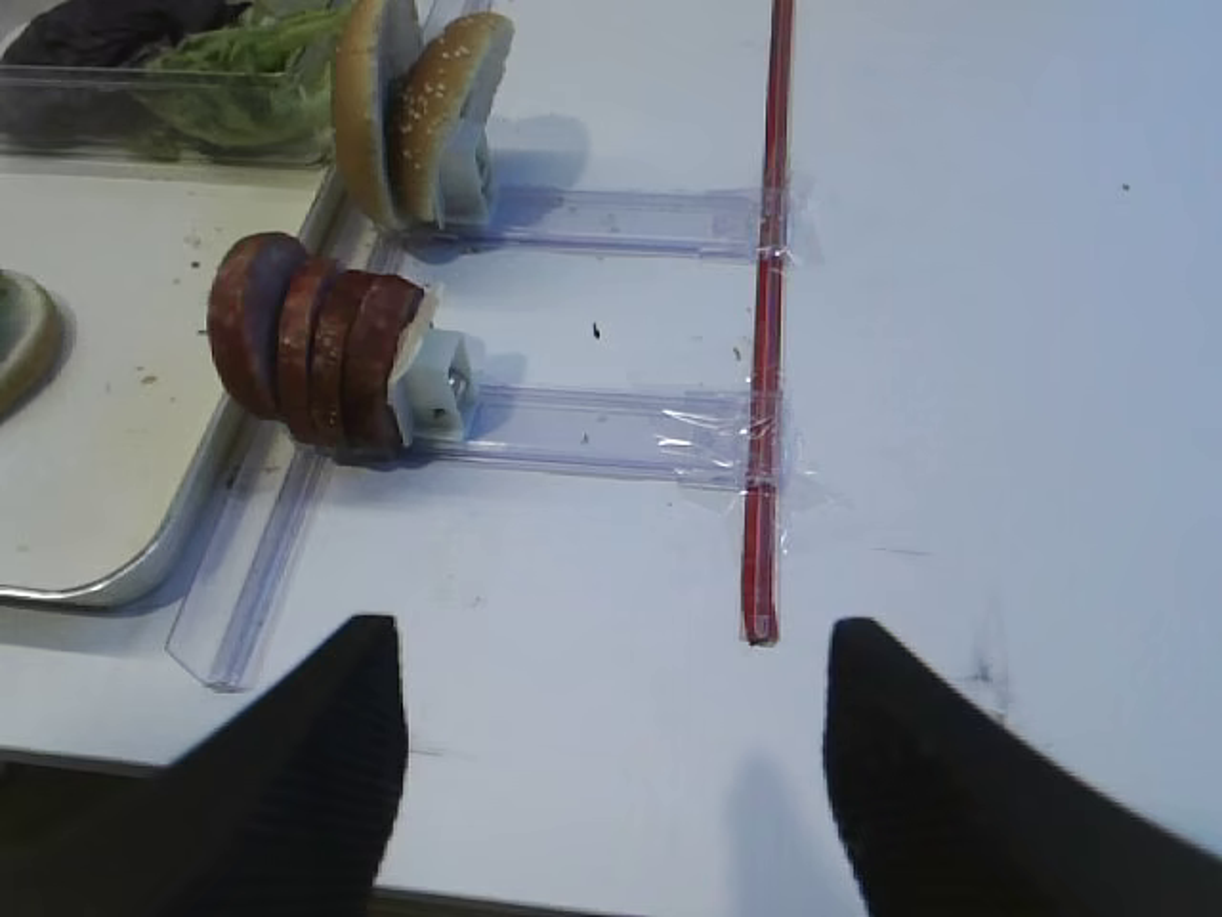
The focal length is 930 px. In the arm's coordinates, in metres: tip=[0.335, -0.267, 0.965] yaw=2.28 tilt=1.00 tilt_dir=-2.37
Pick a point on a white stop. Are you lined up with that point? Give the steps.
White stop: pixel (436, 379)
Where the gripper would land if lowered vertically: (669, 910)
Offset right in the image ≈ -0.073 m
Offset up in the image ≈ 0.155 m
Image right, in the arm's axes = (cos(yaw), sin(yaw)) = (cos(2.28), sin(2.28)) = (-0.651, 0.759)
Image up, in the arm's axes = (-sin(yaw), cos(yaw)) = (-0.759, -0.651)
Move = offset right × image right + offset up × image up = -0.073 × (-0.651, 0.759) + 0.155 × (-0.759, -0.651) = (-0.070, -0.156) m
Goal = tip + move = (0.335, -0.267) + (-0.070, -0.156) = (0.265, -0.423) m
Length of the move = √((-0.070)² + (-0.156)²) = 0.171 m
Lined up (within 0.02 m)? 0.171 ≥ 0.02, so no
